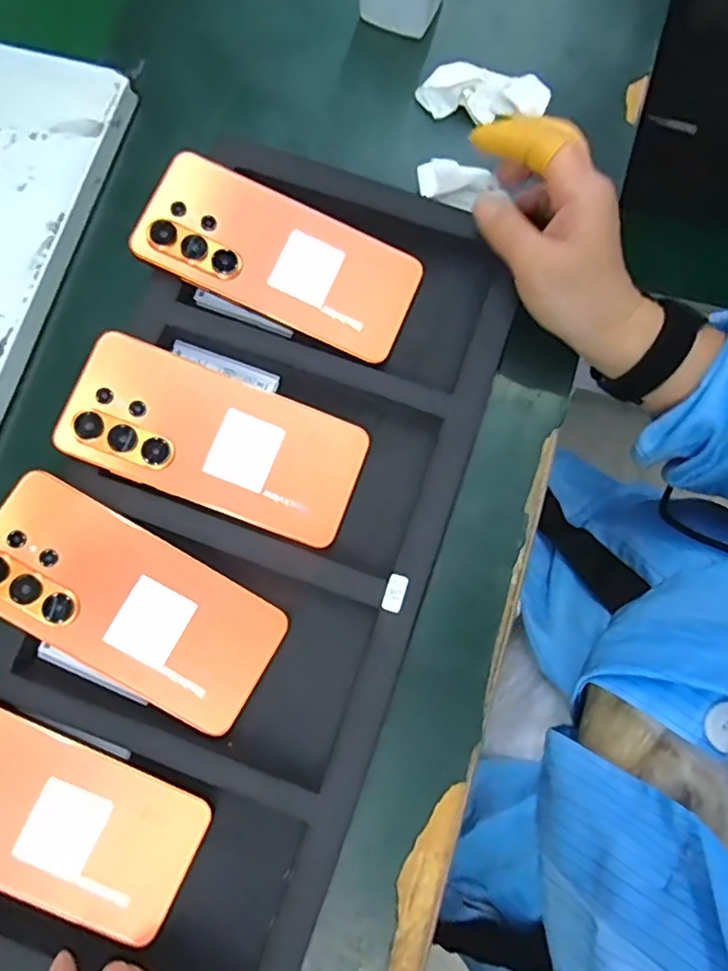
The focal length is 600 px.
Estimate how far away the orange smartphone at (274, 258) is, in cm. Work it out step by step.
Edge pixels: (148, 201), (404, 322)
Real size across the line of sight ≈ 17.8 cm
Size in pixels = √((404 − 148)² + (322 − 201)²) = 283 px
Depth = focal length × real size / size in pixels = 600 × 17.8 / 283 = 37.7 cm
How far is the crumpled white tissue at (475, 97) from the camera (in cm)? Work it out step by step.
Edge pixels: (419, 86), (549, 105)
Real size across the line of sight ≈ 9.3 cm
Size in pixels = √((549 − 419)² + (105 − 86)²) = 131 px
Depth = focal length × real size / size in pixels = 600 × 9.3 / 131 = 42.6 cm
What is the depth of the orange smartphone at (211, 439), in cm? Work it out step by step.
Edge pixels: (74, 387), (351, 496)
Real size across the line of sight ≈ 17.4 cm
Size in pixels = √((351 − 74)² + (496 − 387)²) = 298 px
Depth = focal length × real size / size in pixels = 600 × 17.4 / 298 = 35.0 cm
